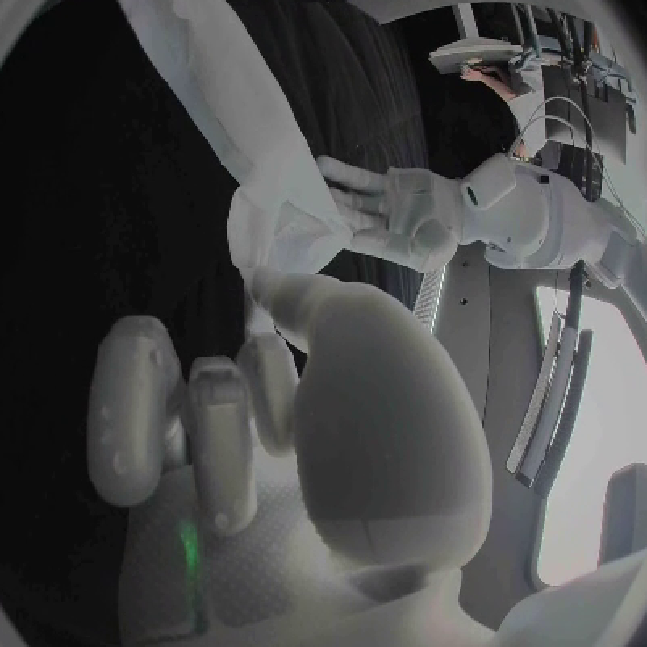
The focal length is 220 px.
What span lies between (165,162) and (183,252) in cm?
16.1

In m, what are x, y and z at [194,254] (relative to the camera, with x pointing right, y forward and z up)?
(-0.282, 0.417, 0.126)

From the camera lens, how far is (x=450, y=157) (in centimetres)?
213.0

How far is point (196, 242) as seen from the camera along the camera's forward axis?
415 millimetres

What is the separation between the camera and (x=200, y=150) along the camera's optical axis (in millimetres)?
377

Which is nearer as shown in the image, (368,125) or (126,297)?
(126,297)

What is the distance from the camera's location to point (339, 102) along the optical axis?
75.7cm

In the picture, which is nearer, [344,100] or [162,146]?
[162,146]

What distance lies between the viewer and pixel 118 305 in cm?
29.8

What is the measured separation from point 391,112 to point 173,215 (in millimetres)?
1535

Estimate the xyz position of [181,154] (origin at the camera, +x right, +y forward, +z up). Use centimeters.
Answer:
(-29.1, 34.4, 29.2)

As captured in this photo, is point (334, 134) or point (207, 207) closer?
point (207, 207)

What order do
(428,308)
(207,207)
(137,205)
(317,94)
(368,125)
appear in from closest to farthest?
(137,205) < (207,207) < (317,94) < (368,125) < (428,308)

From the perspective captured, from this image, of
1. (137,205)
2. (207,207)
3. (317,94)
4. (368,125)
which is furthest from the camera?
(368,125)

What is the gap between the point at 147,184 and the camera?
11.93 inches

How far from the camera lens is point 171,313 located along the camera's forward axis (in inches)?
15.52

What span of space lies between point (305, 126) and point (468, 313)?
2.027m

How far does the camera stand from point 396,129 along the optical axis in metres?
1.308

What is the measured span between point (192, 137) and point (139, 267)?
0.821 ft

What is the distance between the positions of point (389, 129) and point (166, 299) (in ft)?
4.968

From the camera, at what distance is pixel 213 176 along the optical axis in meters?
0.418

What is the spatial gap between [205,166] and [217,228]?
0.119 metres

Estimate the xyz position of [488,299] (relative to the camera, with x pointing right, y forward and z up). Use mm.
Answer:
(1708, 1892, 218)
